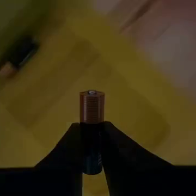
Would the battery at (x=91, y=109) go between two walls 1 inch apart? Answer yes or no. Yes.
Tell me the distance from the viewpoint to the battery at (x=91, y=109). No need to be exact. The battery at (x=91, y=109) sits about 10 centimeters away.
